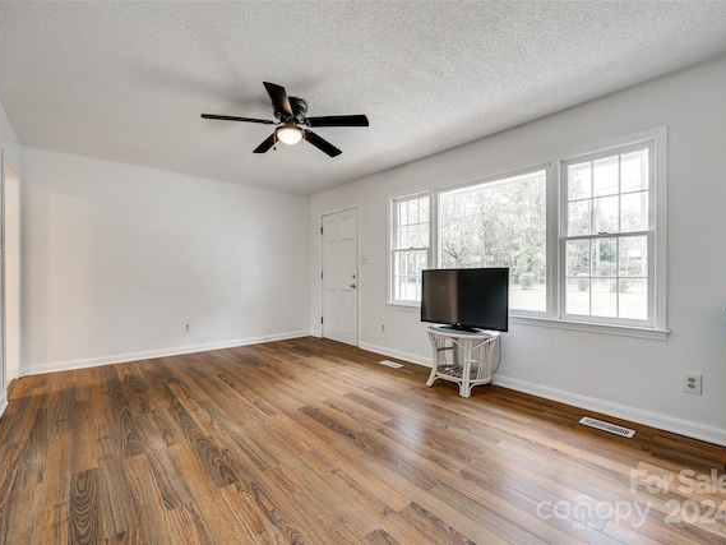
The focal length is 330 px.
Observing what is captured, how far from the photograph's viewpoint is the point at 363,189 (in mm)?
5018

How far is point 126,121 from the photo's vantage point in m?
3.04

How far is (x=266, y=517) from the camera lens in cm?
157

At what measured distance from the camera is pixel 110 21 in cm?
183

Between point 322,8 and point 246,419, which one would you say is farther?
point 246,419

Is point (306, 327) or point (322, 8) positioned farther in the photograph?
point (306, 327)

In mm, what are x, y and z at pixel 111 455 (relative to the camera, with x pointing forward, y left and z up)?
(2061, 1588, -1151)

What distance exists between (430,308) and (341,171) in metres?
2.28

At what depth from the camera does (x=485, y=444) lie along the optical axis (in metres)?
2.26

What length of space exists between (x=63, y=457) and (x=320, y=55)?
3005 millimetres

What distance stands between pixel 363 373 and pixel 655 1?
3.60 meters

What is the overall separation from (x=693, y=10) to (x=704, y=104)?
0.75m

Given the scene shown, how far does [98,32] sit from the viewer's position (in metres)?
1.91

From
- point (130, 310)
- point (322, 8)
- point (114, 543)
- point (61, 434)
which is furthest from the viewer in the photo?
point (130, 310)

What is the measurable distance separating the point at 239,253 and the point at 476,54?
4204 millimetres

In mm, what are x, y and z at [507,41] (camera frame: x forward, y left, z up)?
(2082, -879, 1415)

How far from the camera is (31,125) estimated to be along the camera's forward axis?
3088mm

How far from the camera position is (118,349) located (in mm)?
4136

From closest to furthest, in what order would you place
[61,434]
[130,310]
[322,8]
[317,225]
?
[322,8]
[61,434]
[130,310]
[317,225]

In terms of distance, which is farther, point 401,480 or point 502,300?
point 502,300

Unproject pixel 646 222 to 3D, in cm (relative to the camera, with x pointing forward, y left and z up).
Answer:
(261, -214, 38)

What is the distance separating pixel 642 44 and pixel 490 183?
5.07 ft

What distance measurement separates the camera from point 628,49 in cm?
217
